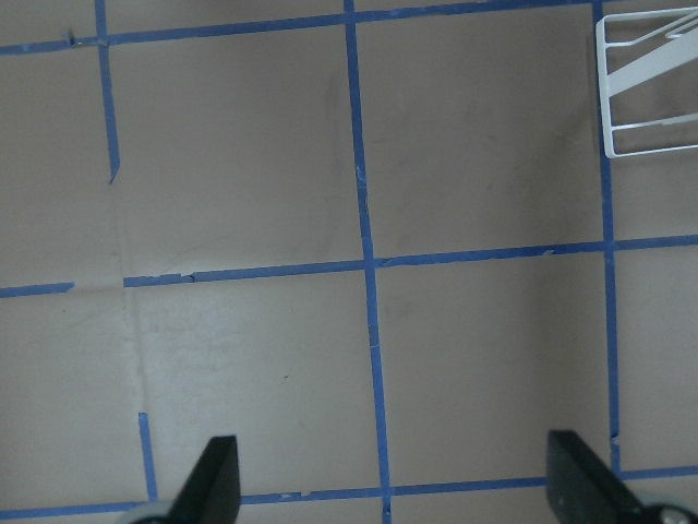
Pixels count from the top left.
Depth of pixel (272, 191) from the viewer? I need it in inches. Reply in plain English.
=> Pixel (272, 191) appears at a camera distance of 20 in.
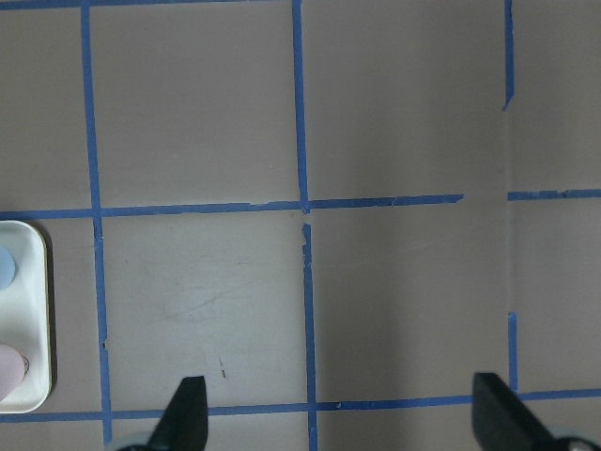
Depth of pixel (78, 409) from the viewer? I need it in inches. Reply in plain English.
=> Pixel (78, 409) appears at a camera distance of 20 in.
